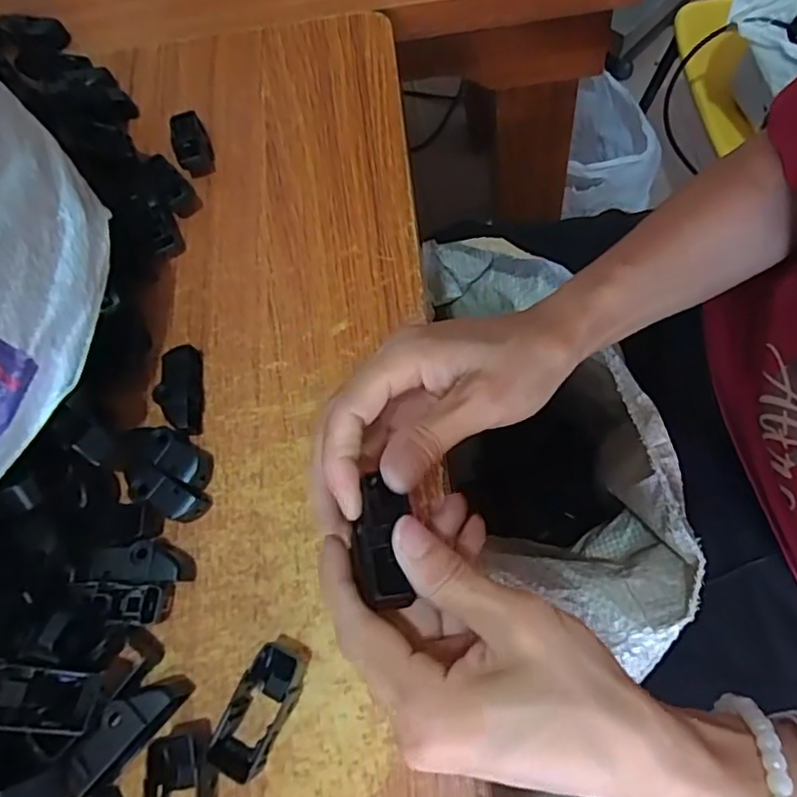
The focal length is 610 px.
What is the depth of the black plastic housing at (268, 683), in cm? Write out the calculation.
Endpoints: (295, 640), (224, 776)
Real span: about 6.7 cm
Span in pixels = sqrt((295 - 224)^2 + (776 - 640)^2) = 153 px
Distance from the camera = focal length * real span / span in pixels = 610 * 6.7 / 153 = 26.7 cm
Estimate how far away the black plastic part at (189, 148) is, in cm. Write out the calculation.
Endpoints: (182, 112), (201, 178)
Real span: about 4.4 cm
Span in pixels = sqrt((201 - 182)^2 + (178 - 112)^2) = 69 px
Distance from the camera = focal length * real span / span in pixels = 610 * 4.4 / 69 = 38.9 cm
